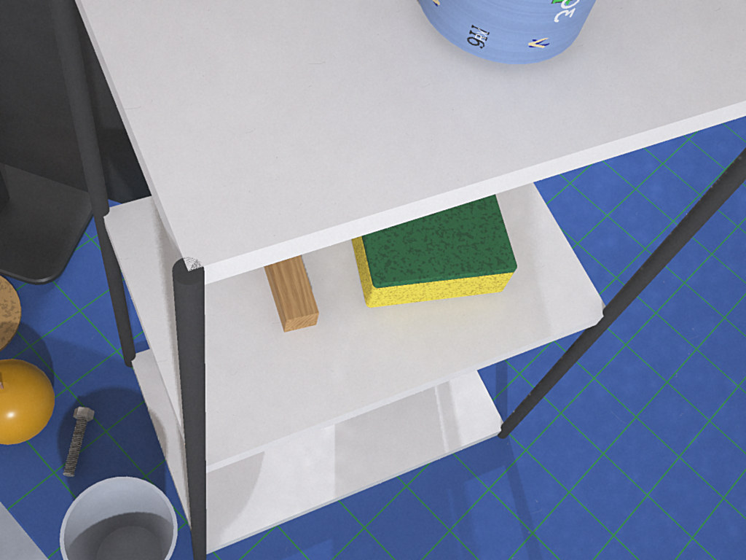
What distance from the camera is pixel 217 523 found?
32.17 inches

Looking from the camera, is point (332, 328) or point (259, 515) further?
point (259, 515)

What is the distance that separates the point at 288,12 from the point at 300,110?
53mm

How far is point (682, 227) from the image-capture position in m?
0.557

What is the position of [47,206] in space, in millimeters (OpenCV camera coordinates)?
(-335, -75, 941)

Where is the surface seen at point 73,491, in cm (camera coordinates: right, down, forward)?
(-27.0, 19.0, 82.5)

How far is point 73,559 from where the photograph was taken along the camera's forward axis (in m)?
0.718

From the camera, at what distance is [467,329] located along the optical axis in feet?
2.118

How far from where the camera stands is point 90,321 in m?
0.902

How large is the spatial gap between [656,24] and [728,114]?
5.5 cm

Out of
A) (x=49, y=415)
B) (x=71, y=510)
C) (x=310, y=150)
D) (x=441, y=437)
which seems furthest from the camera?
(x=441, y=437)

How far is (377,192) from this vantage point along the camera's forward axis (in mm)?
366

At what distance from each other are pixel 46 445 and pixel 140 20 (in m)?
0.560

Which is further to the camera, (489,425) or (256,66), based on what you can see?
(489,425)

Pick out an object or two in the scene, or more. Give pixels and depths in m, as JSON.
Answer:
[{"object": "block", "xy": [292, 294], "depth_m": 0.614}]

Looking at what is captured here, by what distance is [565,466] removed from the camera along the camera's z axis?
2.989 feet

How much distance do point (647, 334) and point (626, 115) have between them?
63.3 centimetres

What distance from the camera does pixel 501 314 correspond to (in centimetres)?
65.5
